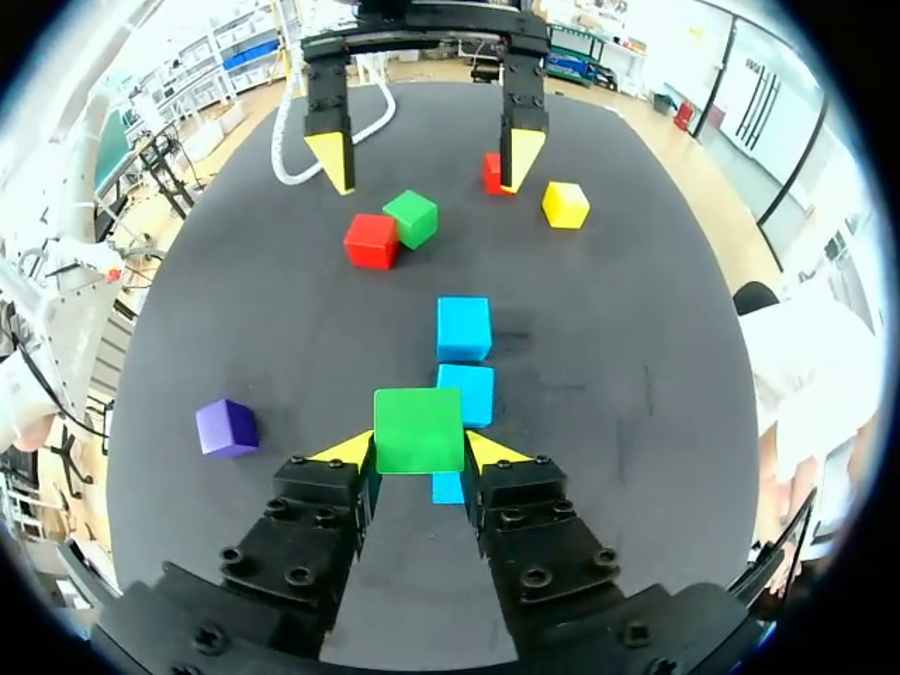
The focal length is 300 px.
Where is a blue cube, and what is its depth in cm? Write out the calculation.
Position in the image: (464, 317)
Edge pixels: (438, 329), (490, 329)
Apparent size = 490 − 438 = 52 px
Real size ≈ 2.9 cm
Depth = focal length × real size ÷ apparent size = 300 × 2.9 ÷ 52 = 16.7 cm
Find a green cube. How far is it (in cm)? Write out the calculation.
Position in the image: (416, 421)
Edge pixels: (374, 431), (461, 431)
Apparent size = 461 − 374 = 87 px
Real size ≈ 2.9 cm
Depth = focal length × real size ÷ apparent size = 300 × 2.9 ÷ 87 = 10.0 cm
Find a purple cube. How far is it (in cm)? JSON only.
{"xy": [227, 425], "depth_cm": 14.1}
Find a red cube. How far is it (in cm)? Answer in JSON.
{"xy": [373, 239], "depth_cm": 19.8}
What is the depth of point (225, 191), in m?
0.286
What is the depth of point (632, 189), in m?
0.272
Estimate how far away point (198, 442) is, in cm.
16.2
